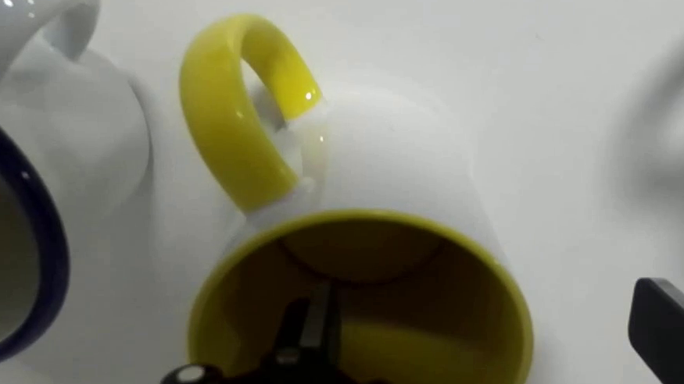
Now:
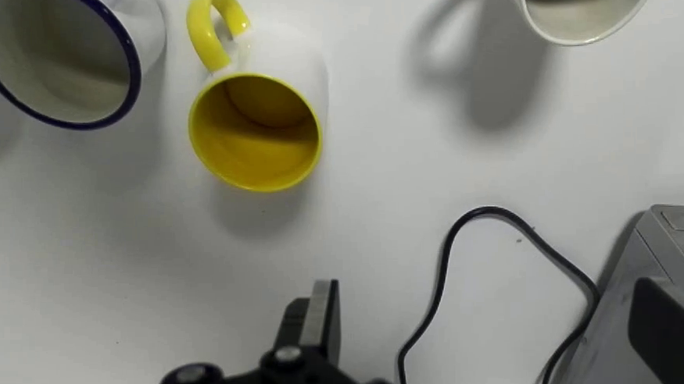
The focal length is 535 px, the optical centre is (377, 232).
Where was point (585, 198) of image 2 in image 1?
out of view
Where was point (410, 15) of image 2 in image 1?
[630, 69]
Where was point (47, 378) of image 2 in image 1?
out of view
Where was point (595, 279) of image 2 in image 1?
out of view
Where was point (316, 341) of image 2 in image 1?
on the gripper
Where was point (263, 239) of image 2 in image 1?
out of view
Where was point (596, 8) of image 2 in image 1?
out of view
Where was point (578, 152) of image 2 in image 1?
out of view
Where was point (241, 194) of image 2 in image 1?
out of view
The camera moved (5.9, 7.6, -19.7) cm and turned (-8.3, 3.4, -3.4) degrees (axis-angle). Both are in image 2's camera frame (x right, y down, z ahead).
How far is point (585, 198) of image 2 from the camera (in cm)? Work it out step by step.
Match in image 1: out of view, so can't triangulate
Depth ≈ 48.7 cm
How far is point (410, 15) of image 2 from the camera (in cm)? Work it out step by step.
Match in image 1: (630, 69)
Lens distortion: small
With the camera's turn undone = (630, 69) rotated by (8.3, -3.4, 3.4) degrees = (616, 1)
Disparity in x = 616 - 410 = 206 px
Pixels from centre = 616 - 377 = 239 px
Depth = (focal length · move right - pixels from centre · move ahead) / disparity = (535 · 5.9 - 239 · (-19.7)) / 206 = (3156.5 - (-4708.3)) / 206 = 7864.8 / 206 = 38.2 cm
